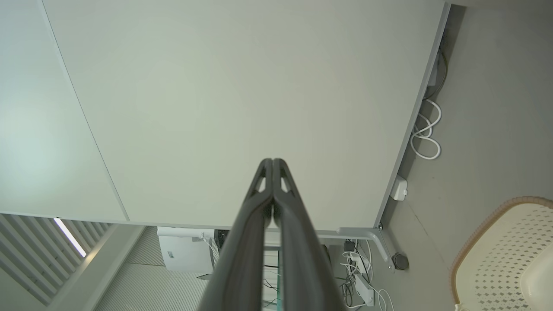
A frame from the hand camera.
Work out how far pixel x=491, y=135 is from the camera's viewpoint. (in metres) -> 0.504
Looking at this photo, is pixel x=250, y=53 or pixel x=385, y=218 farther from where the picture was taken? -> pixel x=385, y=218
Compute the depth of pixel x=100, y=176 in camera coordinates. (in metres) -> 0.886
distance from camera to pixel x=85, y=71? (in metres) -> 0.665
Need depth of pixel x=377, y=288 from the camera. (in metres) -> 1.100
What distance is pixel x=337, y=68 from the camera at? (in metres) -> 0.649
